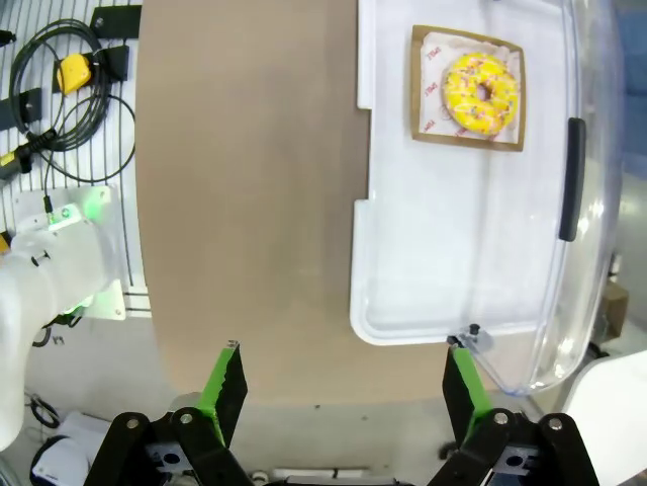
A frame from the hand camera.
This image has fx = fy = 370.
(1) what depth is the spot at pixel (221,18) at
Solution: 34.5 centimetres
(2) In this image, is the spot at pixel (452,339) over 20 centimetres away from the camera? Yes or no?
Solution: Yes
(3) Which of the two, the spot at pixel (111,405) or the spot at pixel (179,290), is further from the camera?
Solution: The spot at pixel (111,405)
